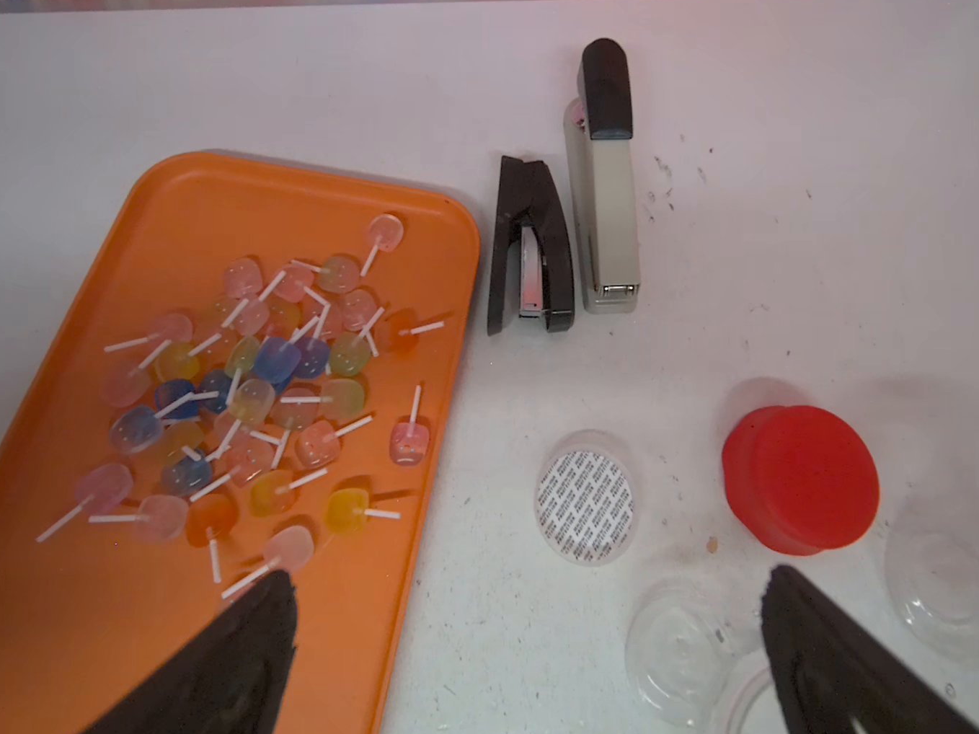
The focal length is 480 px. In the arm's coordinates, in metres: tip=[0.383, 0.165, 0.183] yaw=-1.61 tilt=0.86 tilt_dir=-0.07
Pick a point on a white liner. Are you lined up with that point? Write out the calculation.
White liner: pixel (584, 499)
Spot straight below the gripper: (525, 559)
Gap right in the image: about 0.031 m
Gap up in the image: about 0.028 m
Image right, in the arm's axes = (cos(yaw), sin(yaw)) = (cos(-1.61), sin(-1.61)) = (-0.039, -0.999)
Image up, in the arm's axes = (-sin(yaw), cos(yaw)) = (0.999, -0.039)
Move = gap right * image right + gap up * image up = 0.031 * (-0.039, -0.999) + 0.028 * (0.999, -0.039) = (0.027, -0.032) m
Goal = tip + move = (0.383, 0.165) + (0.027, -0.032) = (0.410, 0.133) m
Length of the move = sqrt(0.027^2 + (-0.032)^2) = 0.042 m
Lined up (within 0.02 m)? 0.042 >= 0.02, so no
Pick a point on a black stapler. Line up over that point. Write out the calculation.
Black stapler: pixel (528, 247)
Spot straight below the gripper: (525, 559)
Gap right in the image: about -0.001 m
Gap up in the image: about 0.158 m
Image right, in the arm's axes = (cos(yaw), sin(yaw)) = (cos(-1.61), sin(-1.61)) = (-0.039, -0.999)
Image up, in the arm's axes = (-sin(yaw), cos(yaw)) = (0.999, -0.039)
Move = gap right * image right + gap up * image up = -0.001 * (-0.039, -0.999) + 0.158 * (0.999, -0.039) = (0.158, -0.005) m
Goal = tip + move = (0.383, 0.165) + (0.158, -0.005) = (0.541, 0.160) m
Length of the move = sqrt(0.158^2 + (-0.005)^2) = 0.158 m
Lined up before moving (within 0.02 m)? 0.158 >= 0.02, so no
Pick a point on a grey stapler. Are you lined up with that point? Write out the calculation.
Grey stapler: pixel (603, 174)
Spot straight below the gripper: (525, 559)
Gap right in the image: about 0.041 m
Gap up in the image: about 0.190 m
Image right, in the arm's axes = (cos(yaw), sin(yaw)) = (cos(-1.61), sin(-1.61)) = (-0.039, -0.999)
Image up, in the arm's axes = (-sin(yaw), cos(yaw)) = (0.999, -0.039)
Move = gap right * image right + gap up * image up = 0.041 * (-0.039, -0.999) + 0.190 * (0.999, -0.039) = (0.188, -0.048) m
Goal = tip + move = (0.383, 0.165) + (0.188, -0.048) = (0.571, 0.117) m
Length of the move = sqrt(0.188^2 + (-0.048)^2) = 0.194 m
Lined up (within 0.02 m)? 0.194 >= 0.02, so no
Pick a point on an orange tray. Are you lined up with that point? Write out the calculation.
Orange tray: pixel (15, 562)
Spot straight below the gripper: (525, 559)
Gap right in the image: about -0.253 m
Gap up in the image: about -0.002 m
Image right, in the arm's axes = (cos(yaw), sin(yaw)) = (cos(-1.61), sin(-1.61)) = (-0.039, -0.999)
Image up, in the arm's axes = (-sin(yaw), cos(yaw)) = (0.999, -0.039)
Move = gap right * image right + gap up * image up = -0.253 * (-0.039, -0.999) + (-0.002) * (0.999, -0.039) = (0.008, 0.253) m
Goal = tip + move = (0.383, 0.165) + (0.008, 0.253) = (0.391, 0.418) m
Length of the move = sqrt(0.008^2 + 0.253^2) = 0.253 m
Lined up (within 0.02 m)? 0.253 >= 0.02, so no
